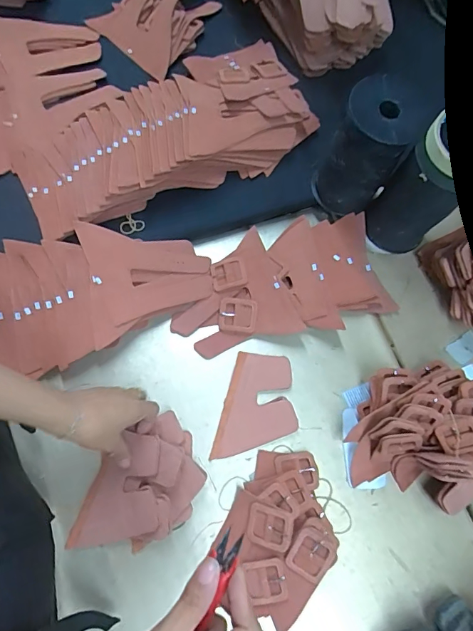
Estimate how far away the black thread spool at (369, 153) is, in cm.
57.1
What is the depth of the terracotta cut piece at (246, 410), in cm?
56.6
